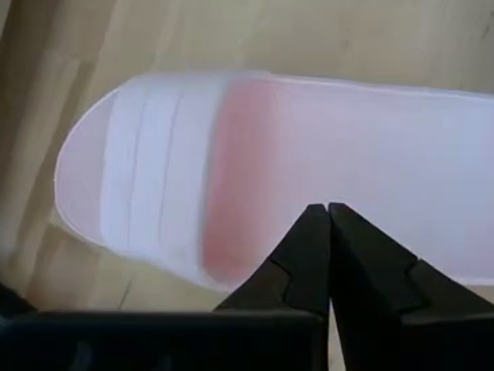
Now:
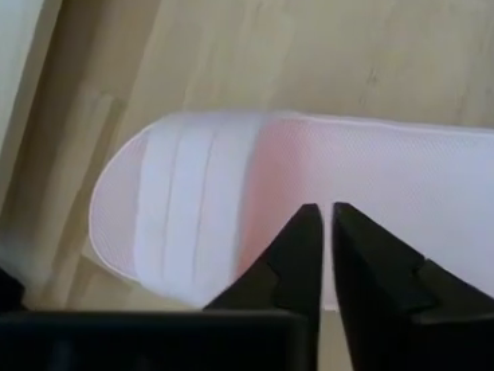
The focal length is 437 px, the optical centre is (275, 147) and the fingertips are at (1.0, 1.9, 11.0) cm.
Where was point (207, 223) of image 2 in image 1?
[173, 187]
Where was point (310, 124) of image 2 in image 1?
[280, 85]
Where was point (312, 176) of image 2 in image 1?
[279, 139]
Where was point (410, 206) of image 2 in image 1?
[377, 168]
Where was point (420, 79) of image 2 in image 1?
[393, 41]
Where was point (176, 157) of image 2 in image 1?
[142, 121]
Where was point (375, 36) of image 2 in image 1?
out of view
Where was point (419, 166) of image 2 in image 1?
[388, 127]
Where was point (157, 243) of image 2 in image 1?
[123, 208]
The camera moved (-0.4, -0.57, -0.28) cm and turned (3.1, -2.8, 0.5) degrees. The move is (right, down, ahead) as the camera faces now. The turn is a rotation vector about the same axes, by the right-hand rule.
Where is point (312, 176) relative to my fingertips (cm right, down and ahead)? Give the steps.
In image 1: (279, 139)
Lens distortion: small
Without the rotation = (279, 139) rotated by (-3.1, 2.8, -0.5) degrees = (300, 163)
Parallax in y = 163 - 176 = -13 px
Pixels from centre = 163 - 147 = 16 px
Depth = (focal length × move down - pixels from centre × move ahead) / parallax = (437 × (-0.57) - 16 × (-0.28)) / (-13) = (-249.09 - (-4.48)) / (-13) = -244.61 / (-13) = 18.8 cm
Right of the camera = (x - centre x) × depth / focal length = (312 - 275) × 18.8 / 437 = 1.6 cm
Down from the camera = (y - centre y) × depth / focal length = (176 - 147) × 18.8 / 437 = 1.2 cm
From the fingertips = (right, down, depth) - fingertips = (1.6, 1.2, 18.8) - (1.0, 1.9, 11.0) = (0.6, -0.7, 7.8) cm
Between the fingers? no
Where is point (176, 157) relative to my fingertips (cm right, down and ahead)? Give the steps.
In image 1: (142, 121)
Lens distortion: small
Without the rotation = (142, 121) rotated by (-3.1, 2.8, -0.5) degrees = (165, 146)
Parallax in x = 165 - 176 = -11 px
Pixels from centre = 165 - 275 = -110 px
Depth = (focal length × move right - pixels from centre × move ahead) / parallax = (437 × (-0.4) - (-110) × (-0.28)) / (-11) = (-174.8 - 30.8) / (-11) = -205.6 / (-11) = 18.7 cm
Right of the camera = (x - centre x) × depth / focal length = (176 - 275) × 18.7 / 437 = -4.2 cm
Down from the camera = (y - centre y) × depth / focal length = (157 - 147) × 18.7 / 437 = 0.4 cm
From the fingertips = (right, down, depth) - fingertips = (-4.2, 0.4, 18.7) - (1.0, 1.9, 11.0) = (-5.2, -1.5, 7.7) cm
Between the fingers? no
